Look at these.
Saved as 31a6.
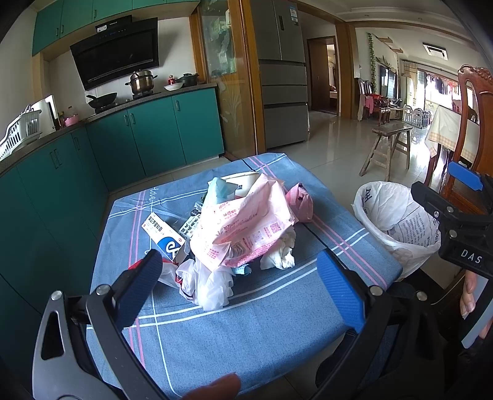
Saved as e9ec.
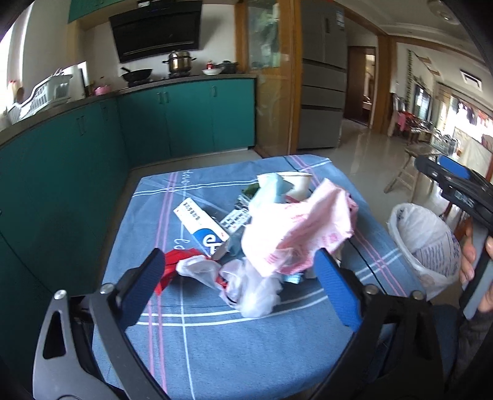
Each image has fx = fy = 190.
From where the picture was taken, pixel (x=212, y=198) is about 16.2 in away.
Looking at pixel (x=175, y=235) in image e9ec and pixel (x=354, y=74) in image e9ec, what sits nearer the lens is pixel (x=175, y=235) in image e9ec.
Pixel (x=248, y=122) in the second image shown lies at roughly 70.0 in from the camera.
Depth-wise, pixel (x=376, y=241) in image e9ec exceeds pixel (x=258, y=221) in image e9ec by 3.0 in.
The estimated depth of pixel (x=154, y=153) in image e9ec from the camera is 64.8 in.
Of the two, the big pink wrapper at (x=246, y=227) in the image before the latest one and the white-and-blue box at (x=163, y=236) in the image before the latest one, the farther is the white-and-blue box.
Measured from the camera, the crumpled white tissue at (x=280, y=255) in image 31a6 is 9.6 in away.
